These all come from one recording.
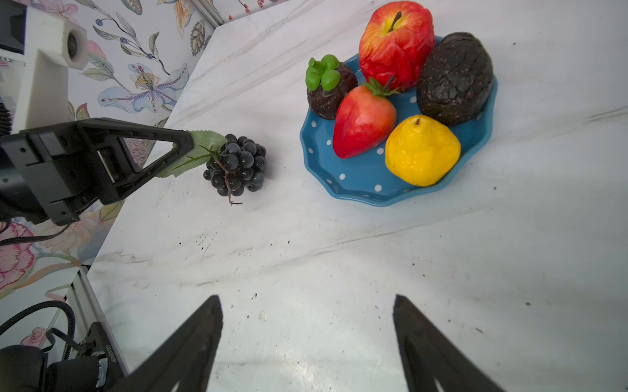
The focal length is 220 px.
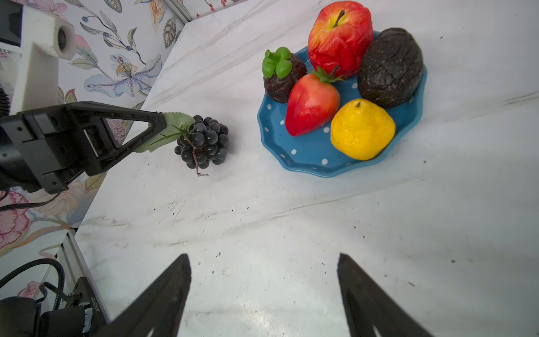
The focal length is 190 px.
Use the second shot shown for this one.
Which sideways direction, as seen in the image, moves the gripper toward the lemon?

right

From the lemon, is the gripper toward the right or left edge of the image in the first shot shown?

left

